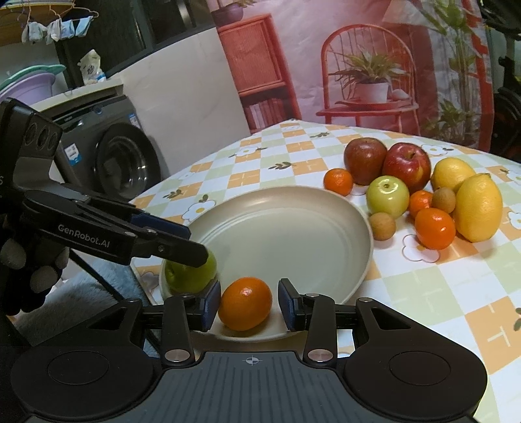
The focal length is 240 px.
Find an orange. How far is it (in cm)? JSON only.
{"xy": [245, 303], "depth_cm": 13.4}
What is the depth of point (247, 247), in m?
0.244
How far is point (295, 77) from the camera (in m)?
0.756
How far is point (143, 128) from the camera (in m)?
1.216
